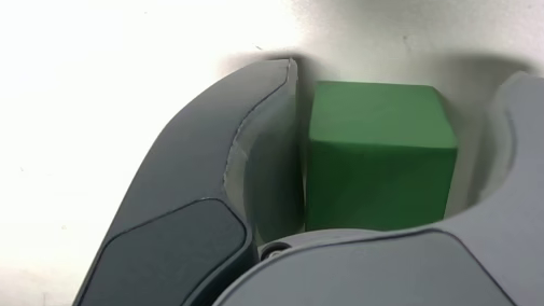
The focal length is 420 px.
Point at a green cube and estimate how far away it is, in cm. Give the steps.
Position in the image: (380, 154)
Edges: (308, 155), (456, 161)
Span in the image = √((456 − 308)² + (161 − 155)²) = 148 px
Actual span ≈ 3.8 cm
Distance = focal length × actual span / span in the image = 420 × 3.8 / 148 = 10.8 cm
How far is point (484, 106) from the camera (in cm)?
14.3
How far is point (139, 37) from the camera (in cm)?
14.6
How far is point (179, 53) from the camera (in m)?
0.147
